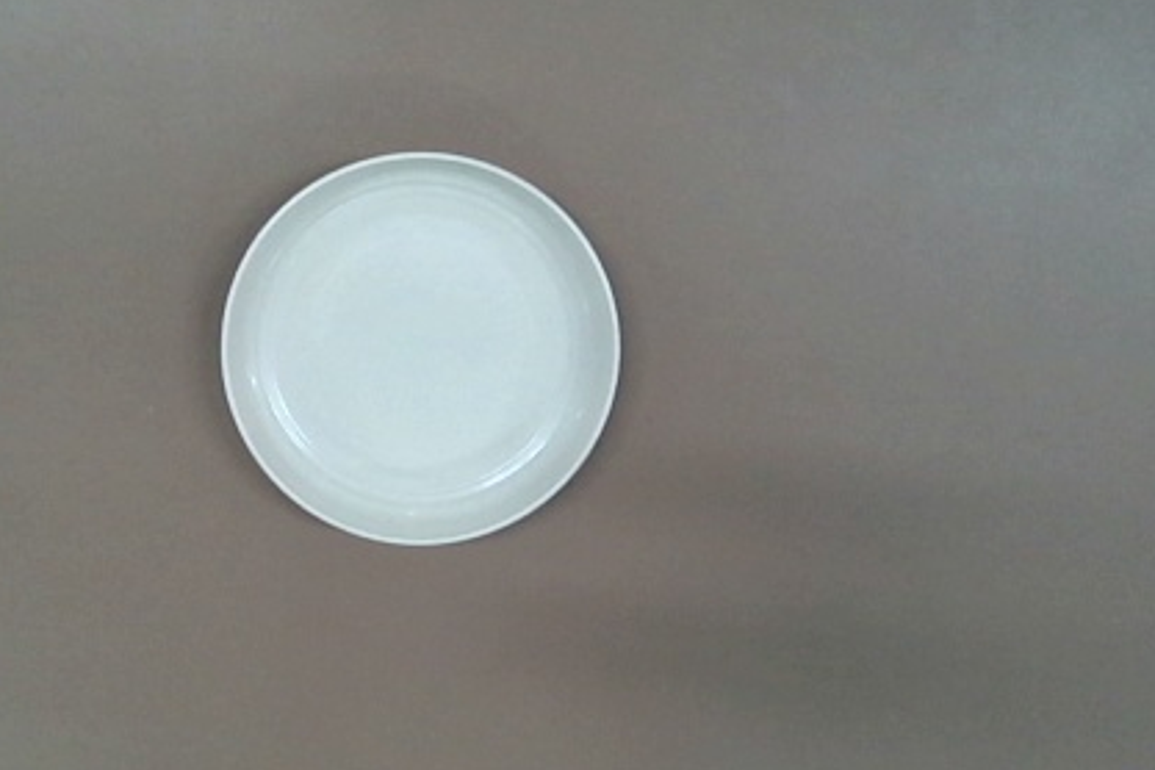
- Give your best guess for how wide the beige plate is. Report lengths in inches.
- 7.9 inches
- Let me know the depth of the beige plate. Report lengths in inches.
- 21.8 inches
